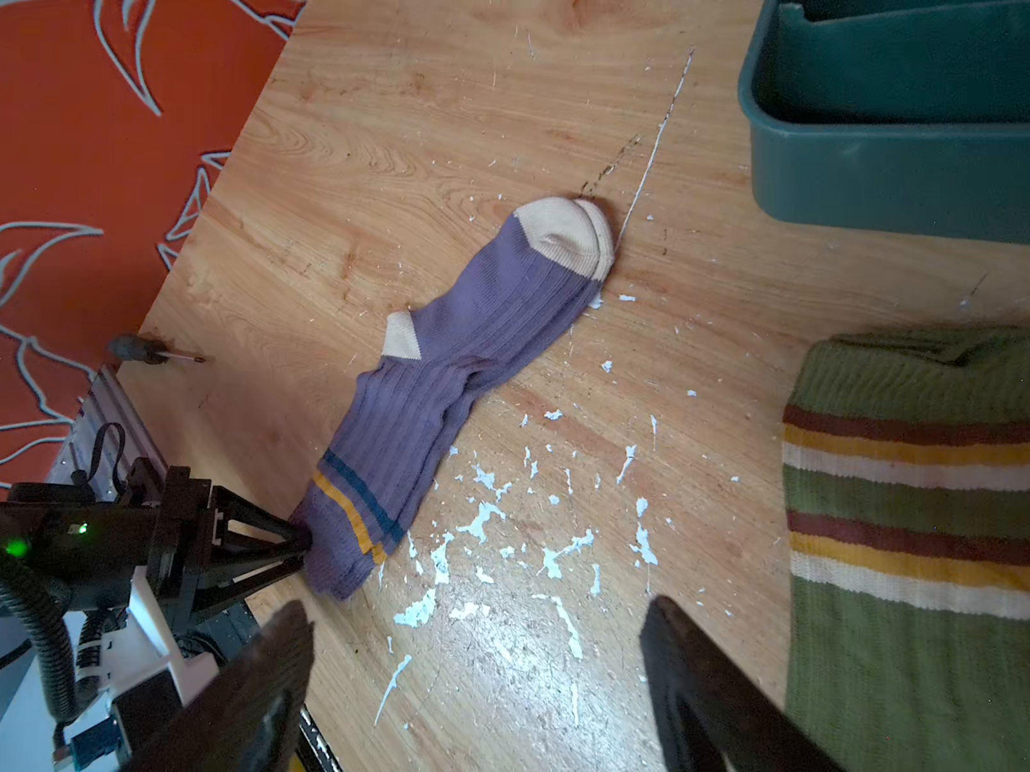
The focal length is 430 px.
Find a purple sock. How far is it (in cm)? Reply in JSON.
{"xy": [465, 341], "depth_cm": 31.6}
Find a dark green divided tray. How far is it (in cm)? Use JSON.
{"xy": [868, 146], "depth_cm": 16.8}
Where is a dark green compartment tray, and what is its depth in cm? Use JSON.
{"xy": [992, 181], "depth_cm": 16.4}
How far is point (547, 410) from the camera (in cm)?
28.6
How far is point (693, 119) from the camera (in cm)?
28.3
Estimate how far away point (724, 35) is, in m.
0.286
